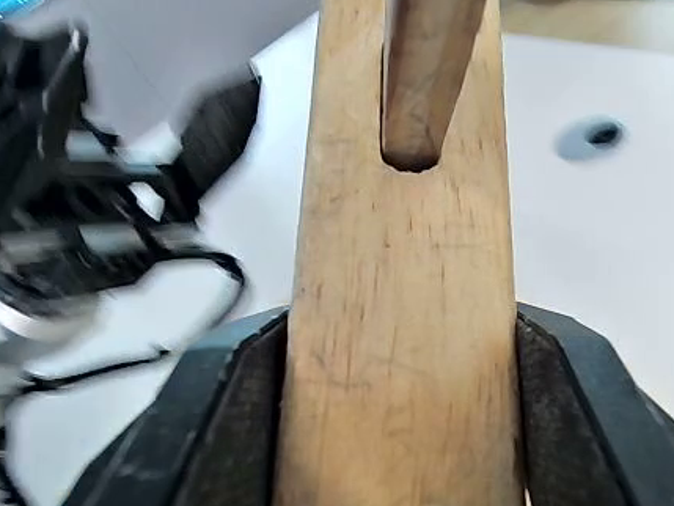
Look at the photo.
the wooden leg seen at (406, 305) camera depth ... 8.3 centimetres
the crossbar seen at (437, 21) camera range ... 7.0 centimetres
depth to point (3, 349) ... 28.5 centimetres
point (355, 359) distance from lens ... 8.0 centimetres
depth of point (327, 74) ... 11.1 centimetres
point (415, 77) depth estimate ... 8.0 centimetres
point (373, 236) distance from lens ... 9.0 centimetres
